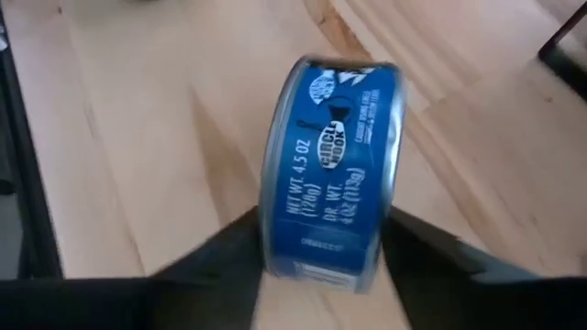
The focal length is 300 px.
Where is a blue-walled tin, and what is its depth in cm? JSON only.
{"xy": [331, 174], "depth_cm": 8.1}
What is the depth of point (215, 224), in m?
0.17
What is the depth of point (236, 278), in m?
0.07
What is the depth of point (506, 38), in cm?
15.9
